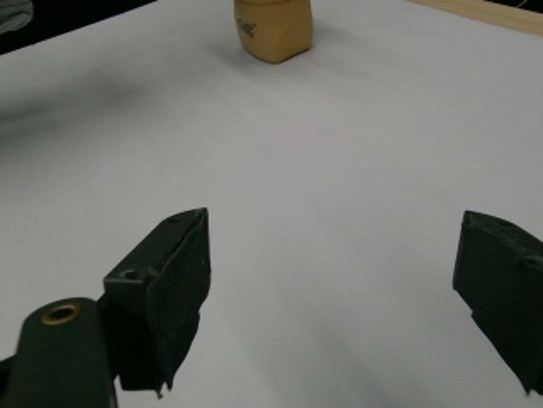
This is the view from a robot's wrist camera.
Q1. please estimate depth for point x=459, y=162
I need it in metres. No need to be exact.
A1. Roughly 0.24 metres.

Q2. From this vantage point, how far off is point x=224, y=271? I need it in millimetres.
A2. Roughly 215 millimetres.

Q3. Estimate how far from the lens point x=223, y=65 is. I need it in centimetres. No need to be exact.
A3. Roughly 38 centimetres.

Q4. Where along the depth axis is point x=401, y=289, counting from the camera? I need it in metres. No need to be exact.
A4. Roughly 0.19 metres.

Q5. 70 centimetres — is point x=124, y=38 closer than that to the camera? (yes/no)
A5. Yes.

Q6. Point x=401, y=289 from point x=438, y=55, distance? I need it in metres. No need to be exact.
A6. Roughly 0.25 metres.

